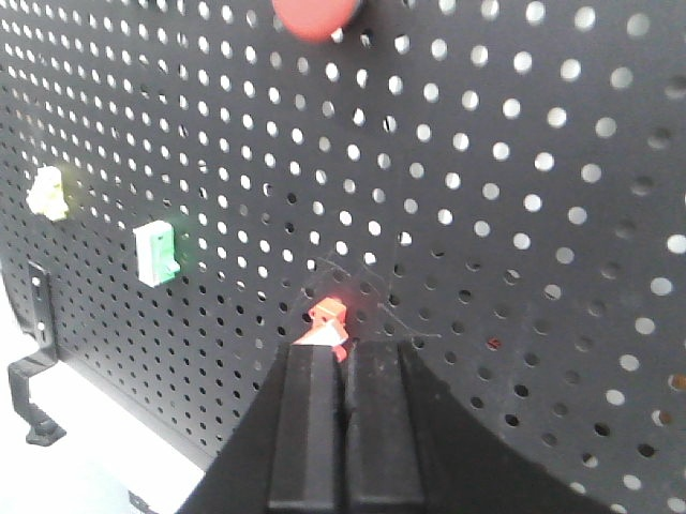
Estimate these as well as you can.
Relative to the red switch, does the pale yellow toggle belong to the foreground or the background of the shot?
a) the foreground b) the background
b) the background
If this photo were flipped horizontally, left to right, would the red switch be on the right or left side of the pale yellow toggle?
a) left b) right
a) left
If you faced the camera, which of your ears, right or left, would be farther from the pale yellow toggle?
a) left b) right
a) left
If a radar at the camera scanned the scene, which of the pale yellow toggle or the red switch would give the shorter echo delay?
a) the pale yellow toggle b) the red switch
b) the red switch
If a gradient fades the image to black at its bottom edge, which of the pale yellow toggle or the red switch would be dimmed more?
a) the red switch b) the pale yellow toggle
a) the red switch
